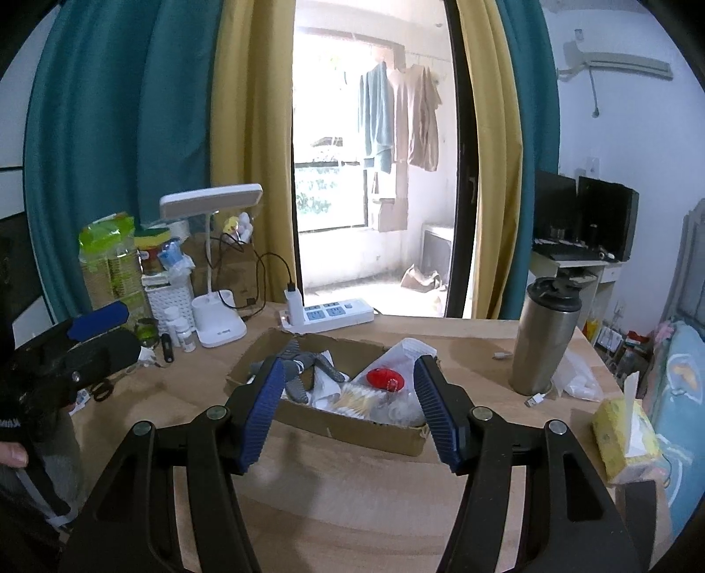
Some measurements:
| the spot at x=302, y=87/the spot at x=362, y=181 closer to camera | The spot at x=302, y=87. |
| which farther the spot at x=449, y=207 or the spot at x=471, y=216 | The spot at x=449, y=207. |
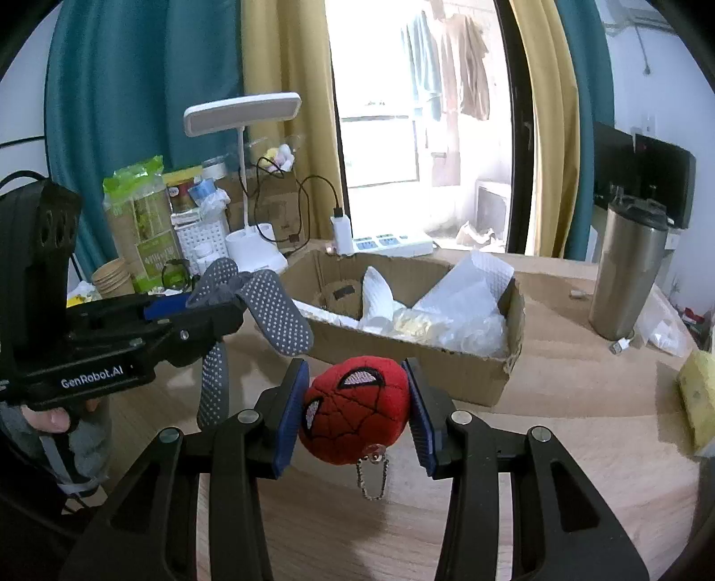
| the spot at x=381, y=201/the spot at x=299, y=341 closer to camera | The spot at x=299, y=341. |
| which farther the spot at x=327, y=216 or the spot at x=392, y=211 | The spot at x=392, y=211. |
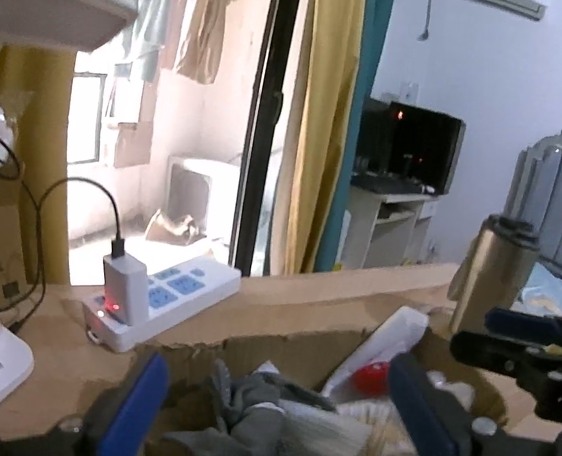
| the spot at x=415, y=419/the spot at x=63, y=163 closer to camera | The spot at x=415, y=419. |
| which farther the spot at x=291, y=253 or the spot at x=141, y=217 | The spot at x=141, y=217. |
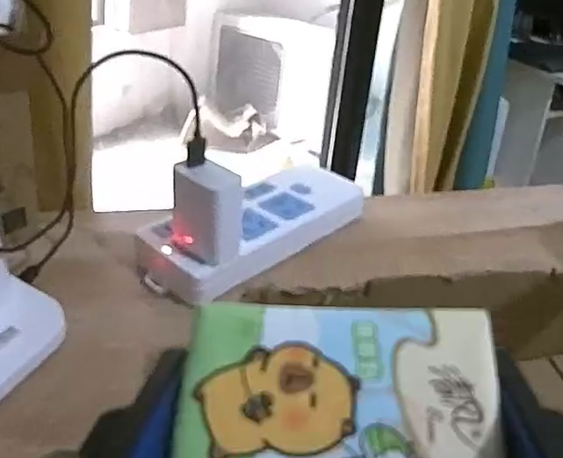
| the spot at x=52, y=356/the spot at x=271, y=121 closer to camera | The spot at x=52, y=356. |
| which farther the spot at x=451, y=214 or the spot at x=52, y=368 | The spot at x=451, y=214. |
